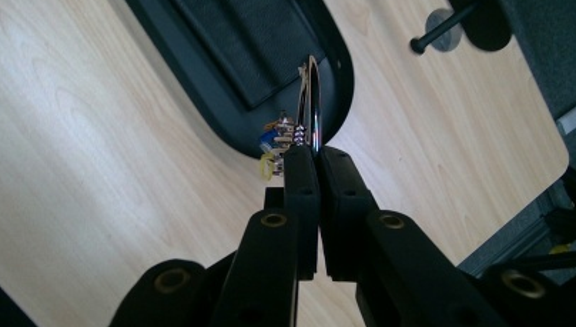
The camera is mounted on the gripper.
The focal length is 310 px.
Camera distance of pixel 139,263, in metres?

0.298 metres.

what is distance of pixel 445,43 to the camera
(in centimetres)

35.9 centimetres.

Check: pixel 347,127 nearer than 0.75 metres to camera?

Yes.

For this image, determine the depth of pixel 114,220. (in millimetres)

291 millimetres.

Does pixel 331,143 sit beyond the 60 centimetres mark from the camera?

No.

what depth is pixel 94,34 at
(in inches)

10.9 inches.

